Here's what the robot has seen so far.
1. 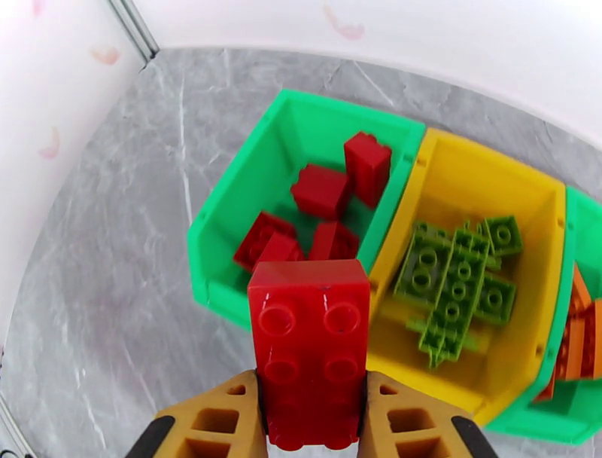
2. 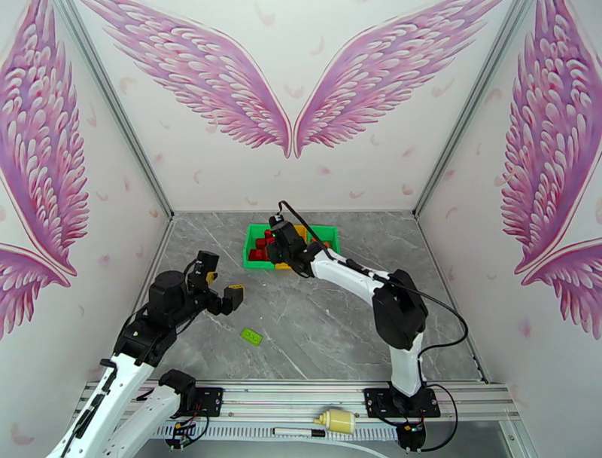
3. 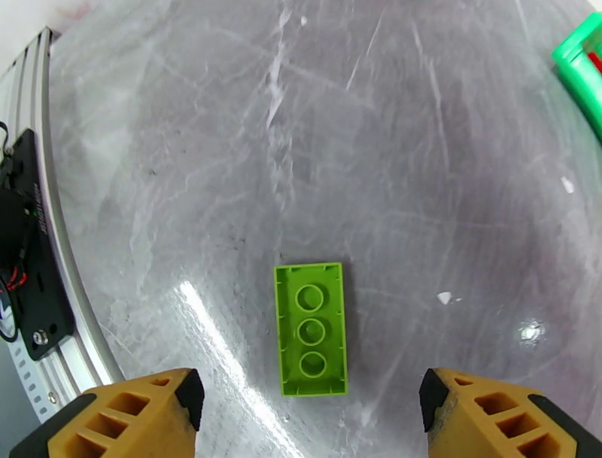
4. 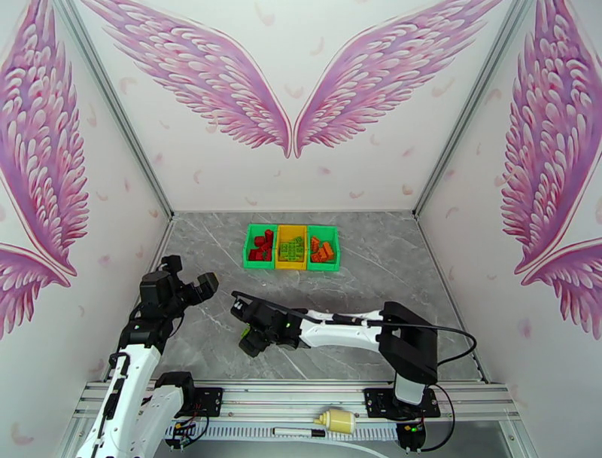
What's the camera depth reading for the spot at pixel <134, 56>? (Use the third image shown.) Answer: Around 7.6 in
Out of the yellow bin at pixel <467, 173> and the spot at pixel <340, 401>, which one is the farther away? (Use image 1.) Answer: The yellow bin at pixel <467, 173>
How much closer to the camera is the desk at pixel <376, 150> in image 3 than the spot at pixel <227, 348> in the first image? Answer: 3.1 in
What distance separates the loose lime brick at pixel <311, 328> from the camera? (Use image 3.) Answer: Around 5.7 in
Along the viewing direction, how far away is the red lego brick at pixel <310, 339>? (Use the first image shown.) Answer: Around 3.0 in
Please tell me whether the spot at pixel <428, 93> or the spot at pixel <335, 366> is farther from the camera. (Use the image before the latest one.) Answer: The spot at pixel <428, 93>
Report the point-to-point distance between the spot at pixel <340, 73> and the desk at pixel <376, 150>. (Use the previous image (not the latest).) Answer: Around 2.2 in
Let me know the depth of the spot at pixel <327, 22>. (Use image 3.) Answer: Around 7.3 in
